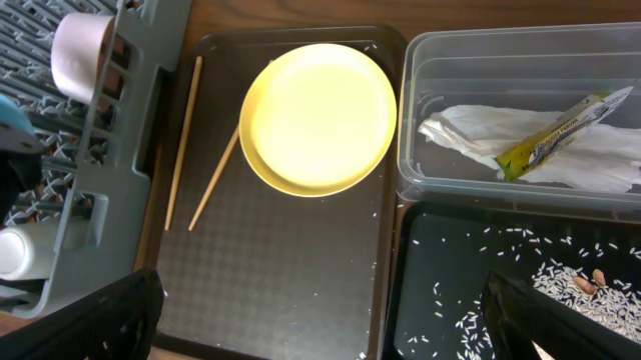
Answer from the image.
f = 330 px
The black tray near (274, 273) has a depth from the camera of 370 millimeters.
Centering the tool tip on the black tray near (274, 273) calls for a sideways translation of 50 millimeters to the left.
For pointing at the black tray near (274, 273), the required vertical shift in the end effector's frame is down.
